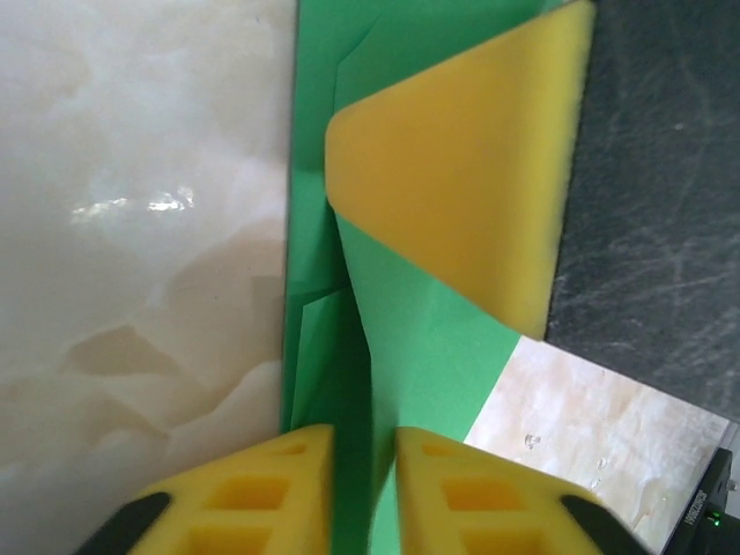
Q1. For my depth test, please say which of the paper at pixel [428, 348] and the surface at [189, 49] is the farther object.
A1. The paper at pixel [428, 348].

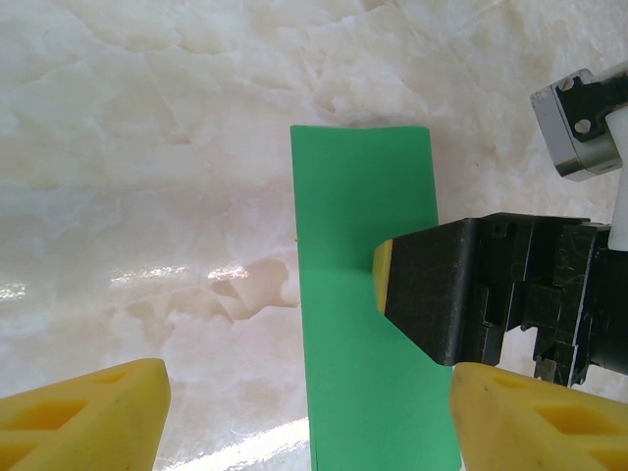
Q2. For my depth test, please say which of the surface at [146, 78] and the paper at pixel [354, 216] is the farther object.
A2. The paper at pixel [354, 216].

